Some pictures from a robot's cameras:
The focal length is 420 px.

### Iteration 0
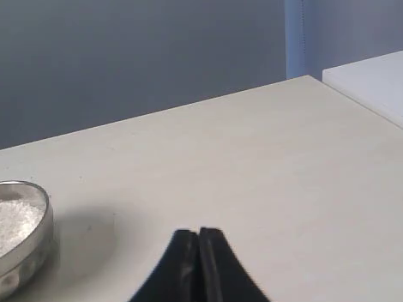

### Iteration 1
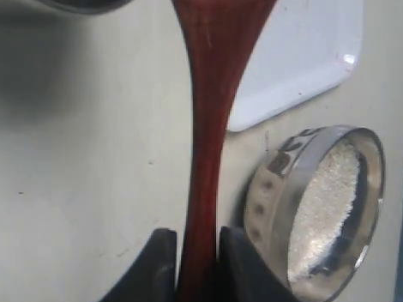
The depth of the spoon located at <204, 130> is 9.9 centimeters.
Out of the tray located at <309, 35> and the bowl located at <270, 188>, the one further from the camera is the tray.
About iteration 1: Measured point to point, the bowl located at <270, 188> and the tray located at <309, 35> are 13.8 centimeters apart.
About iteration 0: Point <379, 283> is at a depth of 33.8 centimeters.
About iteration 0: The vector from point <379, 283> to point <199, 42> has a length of 67.9 centimeters.
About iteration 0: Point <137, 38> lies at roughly 86.5 centimeters from the camera.
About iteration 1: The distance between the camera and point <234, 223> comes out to 33.1 centimeters.
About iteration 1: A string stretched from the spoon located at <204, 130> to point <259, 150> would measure 23.9 centimeters.
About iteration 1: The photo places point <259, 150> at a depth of 33.3 centimeters.
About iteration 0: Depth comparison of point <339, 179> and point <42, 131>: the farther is point <42, 131>.
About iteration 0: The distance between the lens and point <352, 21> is 93.5 centimeters.
